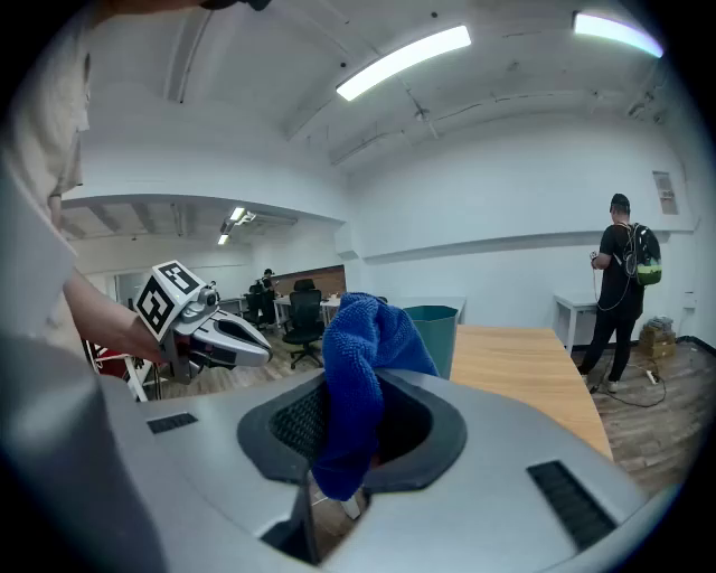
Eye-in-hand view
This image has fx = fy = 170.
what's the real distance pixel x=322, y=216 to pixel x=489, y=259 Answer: 2.51 m
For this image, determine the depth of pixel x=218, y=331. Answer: 0.19 m
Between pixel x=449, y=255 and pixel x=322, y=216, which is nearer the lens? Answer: pixel x=449, y=255
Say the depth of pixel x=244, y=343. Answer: 0.20 m
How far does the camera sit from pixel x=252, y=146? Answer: 1.60 m
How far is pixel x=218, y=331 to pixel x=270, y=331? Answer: 4.14 m
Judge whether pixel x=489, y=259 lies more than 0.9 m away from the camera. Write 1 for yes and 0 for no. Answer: 1
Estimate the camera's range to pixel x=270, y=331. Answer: 3.73 m
